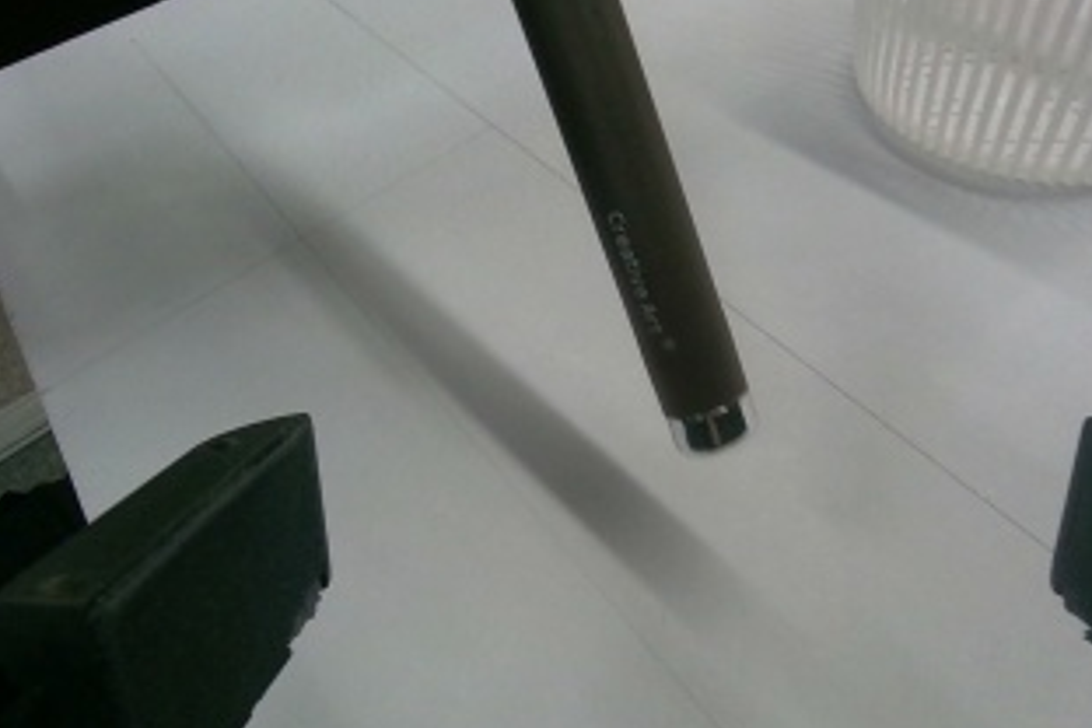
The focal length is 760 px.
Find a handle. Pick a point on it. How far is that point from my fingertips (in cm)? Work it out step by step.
Where the fingertips would meet: pixel (678, 449), depth ≈ 11.2 cm
Handle: pixel (649, 271), depth ≈ 14.4 cm
Ahead = object depth − fingertip depth = 14.4 − 11.2 = 3.2 cm
Right of the fingertips ≈ -0.3 cm
Down from the fingertips ≈ -3.2 cm
Total distance = √(ahead² + right² + down²) = √(3.2² + (-0.3)² + (-3.2)²) = 4.5 cm
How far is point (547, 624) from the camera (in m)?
0.199
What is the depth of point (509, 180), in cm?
30.2
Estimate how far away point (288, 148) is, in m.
0.333
